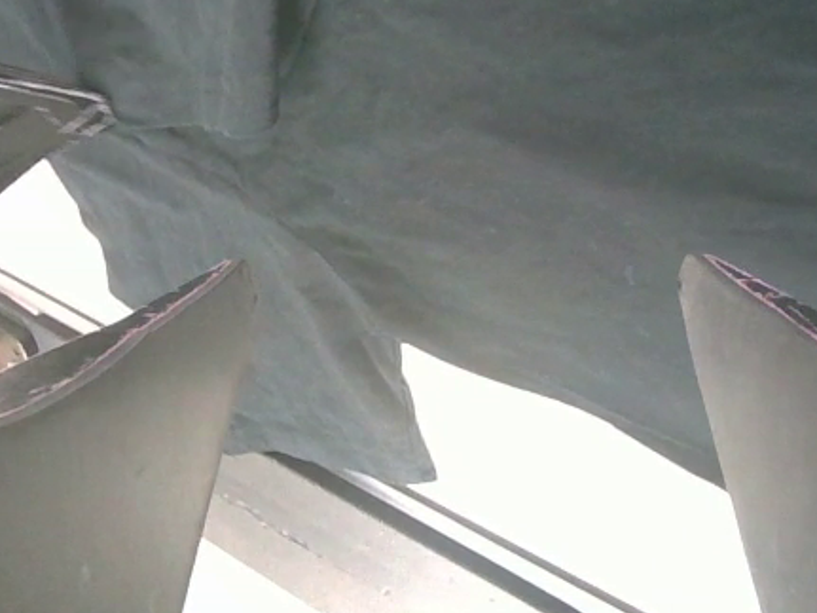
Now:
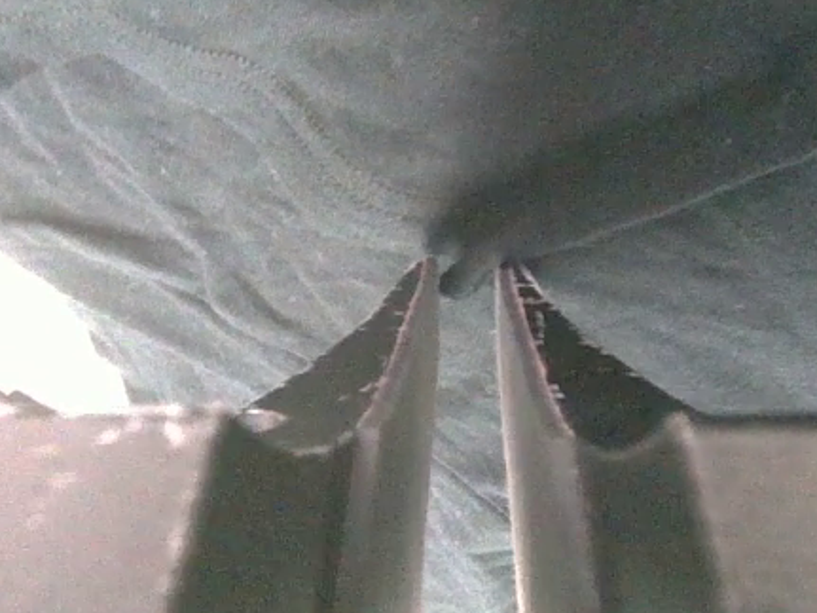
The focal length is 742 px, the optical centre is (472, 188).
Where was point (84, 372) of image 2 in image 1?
[78, 250]
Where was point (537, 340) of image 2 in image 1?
on the gripper
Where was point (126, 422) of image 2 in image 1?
on the gripper
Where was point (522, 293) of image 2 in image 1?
on the gripper
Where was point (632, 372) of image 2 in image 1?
on the gripper
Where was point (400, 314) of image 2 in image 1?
on the gripper
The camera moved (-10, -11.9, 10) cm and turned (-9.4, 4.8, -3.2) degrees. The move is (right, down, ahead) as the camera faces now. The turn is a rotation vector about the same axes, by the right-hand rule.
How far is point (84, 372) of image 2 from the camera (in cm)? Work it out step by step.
Same point in image 1: (78, 250)
Lens distortion: small
Corrected for the turn = (78, 250) rotated by (9.4, -4.8, 3.2) degrees = (-6, 103)
Disparity in y = 103 - 372 = -269 px
Pixels from centre = 103 - 188 = -85 px
Depth = (focal length × move down - pixels from centre × move ahead) / disparity = (742 × (-11.9) - (-85) × 10) / (-269) = (-8829.8 - (-850)) / (-269) = -7979.8 / (-269) = 29.7 cm
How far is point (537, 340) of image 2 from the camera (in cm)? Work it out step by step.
Same point in image 1: it moves with the camera, so can't triangulate
Estimated depth ≈ 9.9 cm
